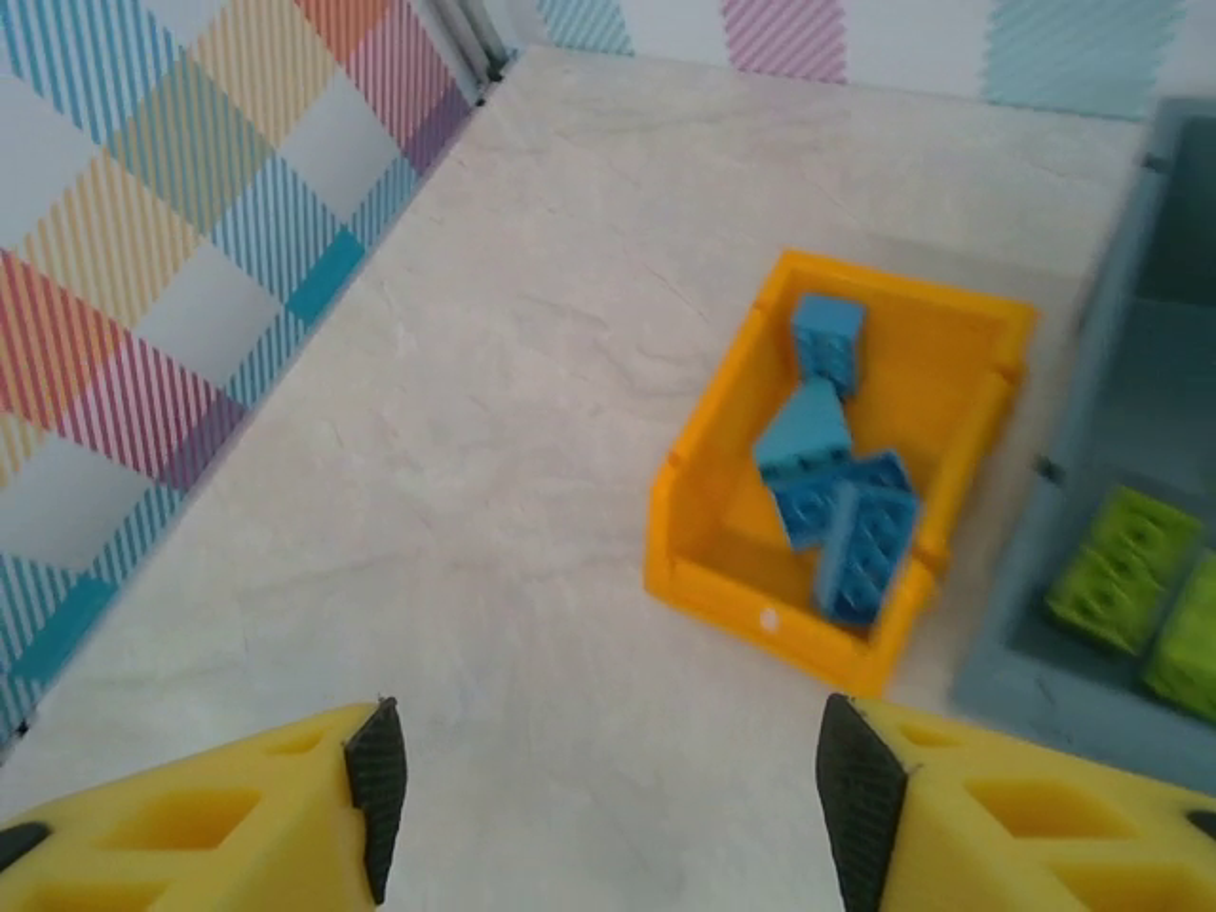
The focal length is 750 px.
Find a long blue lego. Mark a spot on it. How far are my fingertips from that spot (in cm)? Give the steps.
Where the fingertips would meet: at (611, 740), depth ≈ 9.3 cm
Long blue lego: at (825, 323), depth ≈ 35.8 cm
Forward = object depth − fingertip depth = 35.8 − 9.3 = 26.5 cm
Right of the fingertips ≈ 10.7 cm
Down from the fingertips ≈ -10.0 cm
Distance = √(forward² + right² + down²) = √(26.5² + 10.7² + (-10.0)²) = 30.3 cm
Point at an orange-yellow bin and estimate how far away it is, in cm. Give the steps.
Pixel: (943, 350)
Opposite edges: (744, 636), (919, 282)
Size in the image = √((919 − 744)² + (636 − 282)²) = 395 px
Actual size ≈ 18.1 cm
Distance = focal length × actual size ÷ size in the image = 750 × 18.1 ÷ 395 = 34.4 cm
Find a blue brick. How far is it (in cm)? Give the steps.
Pixel: (804, 441)
Opposite edges: (752, 450), (843, 416)
Size in the image = √((843 − 752)² + (450 − 416)²) = 97 px
Actual size ≈ 4.8 cm
Distance = focal length × actual size ÷ size in the image = 750 × 4.8 ÷ 97 = 37.1 cm
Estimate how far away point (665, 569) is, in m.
0.356
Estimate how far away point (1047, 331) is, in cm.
38.8
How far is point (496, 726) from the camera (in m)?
0.398
